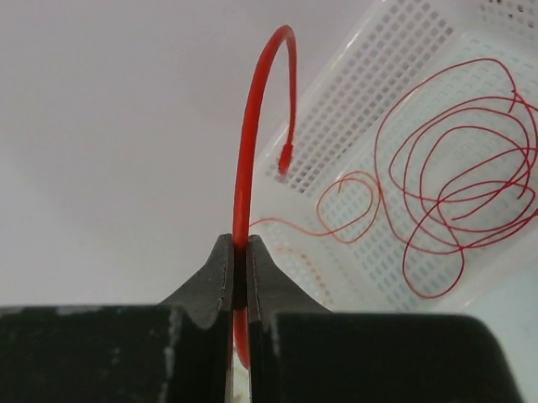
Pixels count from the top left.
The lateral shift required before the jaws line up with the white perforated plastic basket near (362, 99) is 0.139 meters to the right.
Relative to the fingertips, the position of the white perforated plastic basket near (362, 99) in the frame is higher.
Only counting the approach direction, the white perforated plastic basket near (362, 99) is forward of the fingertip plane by 0.279 meters.
